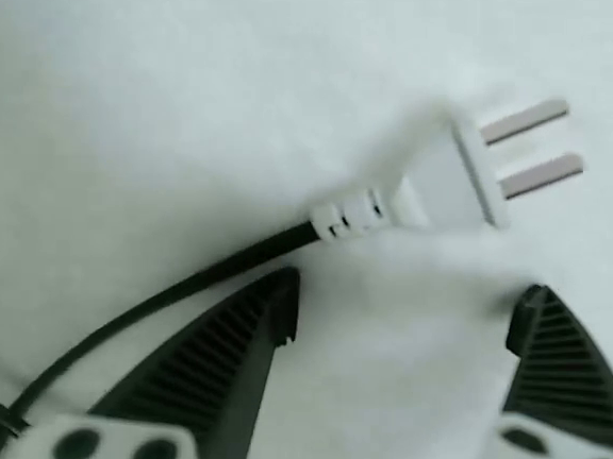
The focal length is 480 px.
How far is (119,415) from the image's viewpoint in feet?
0.268

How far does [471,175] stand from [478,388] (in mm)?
78

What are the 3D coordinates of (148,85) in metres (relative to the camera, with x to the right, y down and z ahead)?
(-0.040, -0.036, 0.121)

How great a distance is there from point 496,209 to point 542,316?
0.026 m

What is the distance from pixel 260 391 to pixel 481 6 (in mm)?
100

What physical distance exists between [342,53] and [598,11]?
0.188 ft

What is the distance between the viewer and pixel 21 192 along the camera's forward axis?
5.41 inches

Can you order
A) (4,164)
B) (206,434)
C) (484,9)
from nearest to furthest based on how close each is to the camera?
(206,434) → (484,9) → (4,164)

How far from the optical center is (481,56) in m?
0.112

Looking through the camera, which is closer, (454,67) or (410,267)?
(454,67)

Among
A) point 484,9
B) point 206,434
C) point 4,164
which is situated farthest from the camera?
point 4,164

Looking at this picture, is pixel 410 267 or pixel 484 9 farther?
pixel 410 267

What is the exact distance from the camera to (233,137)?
0.126 metres

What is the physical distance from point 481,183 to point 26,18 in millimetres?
117

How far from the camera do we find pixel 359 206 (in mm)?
123

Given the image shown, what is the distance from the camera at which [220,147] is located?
0.127 metres

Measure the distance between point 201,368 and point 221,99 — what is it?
0.066 metres

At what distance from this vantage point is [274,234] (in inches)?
5.43

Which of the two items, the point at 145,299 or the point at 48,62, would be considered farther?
the point at 145,299

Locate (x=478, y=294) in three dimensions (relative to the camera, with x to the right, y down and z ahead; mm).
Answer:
(49, 19, 140)

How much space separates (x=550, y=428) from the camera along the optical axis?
78 millimetres

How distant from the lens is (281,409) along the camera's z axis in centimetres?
16.8

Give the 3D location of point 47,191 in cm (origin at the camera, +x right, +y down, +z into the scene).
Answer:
(-7.3, -1.1, 13.7)
